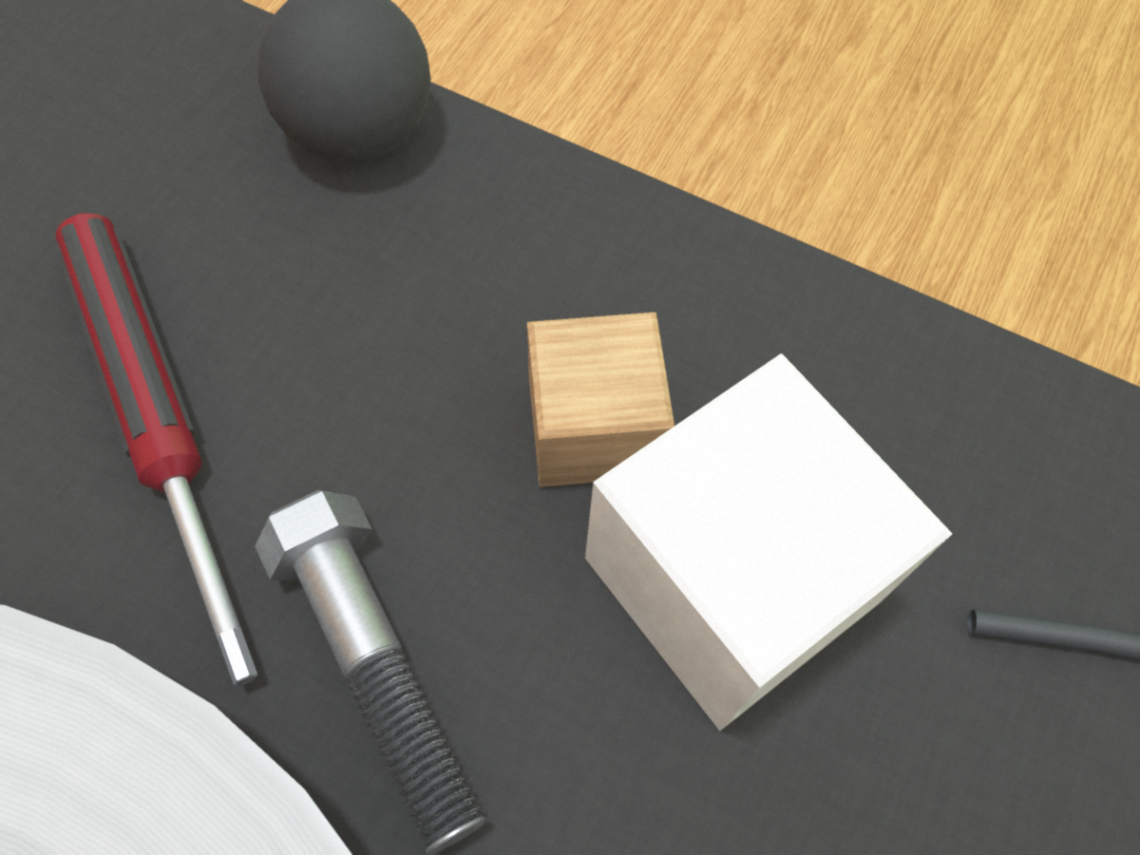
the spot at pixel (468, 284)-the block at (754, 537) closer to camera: The block at (754, 537)
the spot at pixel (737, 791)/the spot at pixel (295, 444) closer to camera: The spot at pixel (737, 791)
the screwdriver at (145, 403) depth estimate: 210 millimeters
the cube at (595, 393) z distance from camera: 198 millimeters
